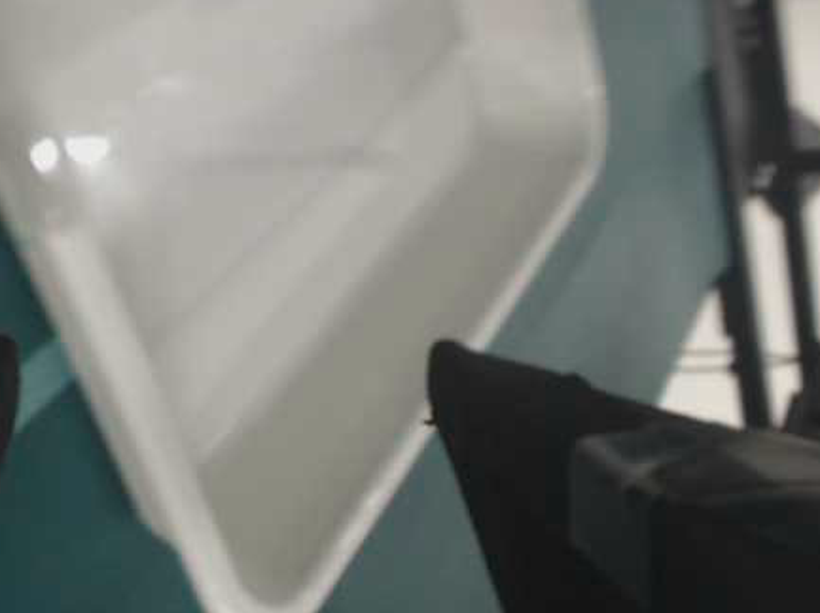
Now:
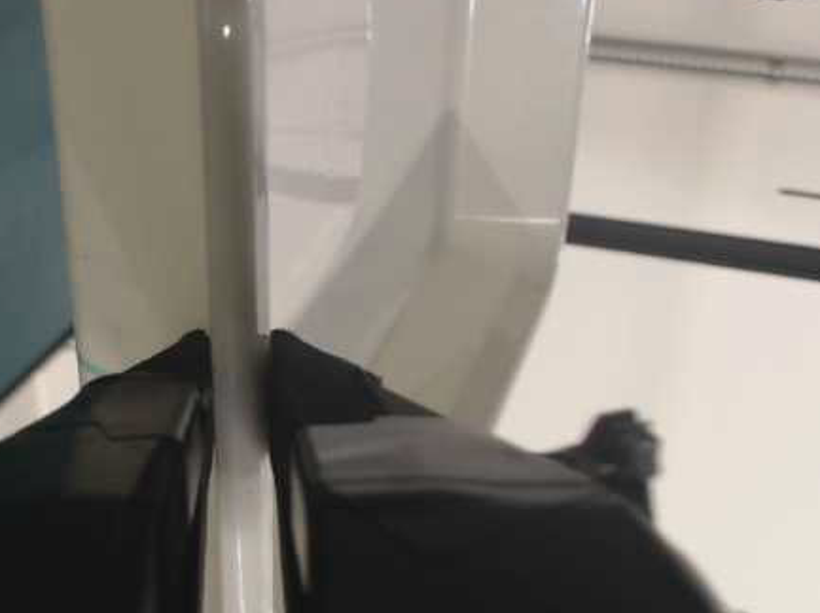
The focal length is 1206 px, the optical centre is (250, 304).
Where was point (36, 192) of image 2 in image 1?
[675, 186]
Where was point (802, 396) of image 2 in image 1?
out of view
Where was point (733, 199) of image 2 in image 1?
out of view
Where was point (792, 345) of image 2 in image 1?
out of view
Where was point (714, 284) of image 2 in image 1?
out of view
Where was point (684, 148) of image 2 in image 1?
out of view
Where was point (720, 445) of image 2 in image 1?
out of view
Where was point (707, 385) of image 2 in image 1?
out of view
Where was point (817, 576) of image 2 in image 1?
out of view
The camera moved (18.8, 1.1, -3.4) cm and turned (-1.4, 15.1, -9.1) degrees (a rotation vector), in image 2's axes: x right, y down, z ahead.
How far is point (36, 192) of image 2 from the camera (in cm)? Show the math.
Match in image 1: (675, 186)
Lens distortion: small
With the camera's turn undone = (675, 186) rotated by (1.4, -15.1, 9.1) degrees = (357, 204)
Parallax in x = 357 - 36 = 321 px
Pixels from centre = 357 - 250 = 107 px
Depth = (focal length · move right - pixels from centre · move ahead) / parallax = (1206 · 18.8 - 107 · (-3.4)) / 321 = (22672.8 - (-363.8)) / 321 = 23036.6 / 321 = 71.8 cm
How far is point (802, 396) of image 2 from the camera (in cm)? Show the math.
Match in image 1: out of view, so can't triangulate
Estimated depth ≈ 135.8 cm
